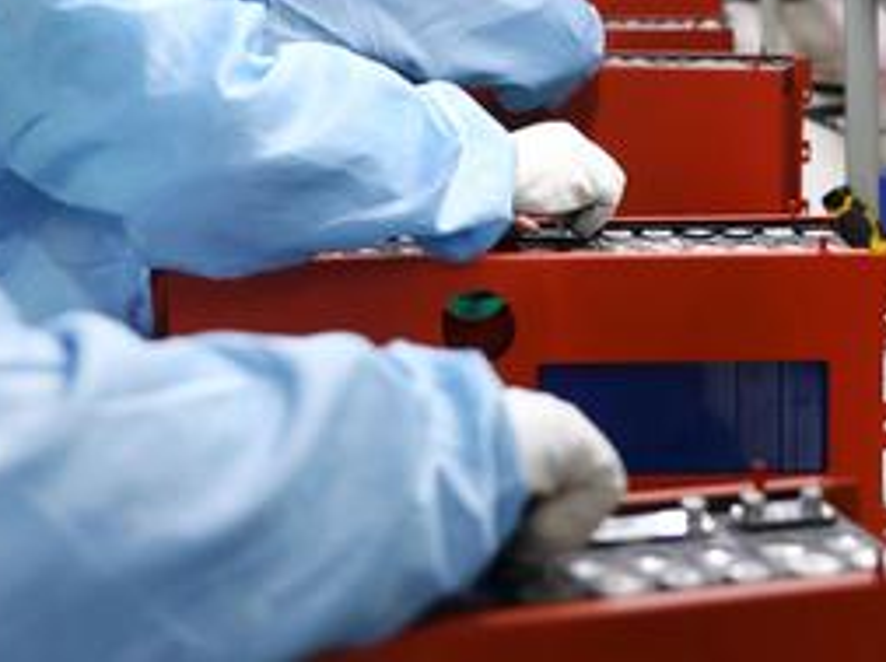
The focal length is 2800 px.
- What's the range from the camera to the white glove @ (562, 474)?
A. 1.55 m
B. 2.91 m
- A
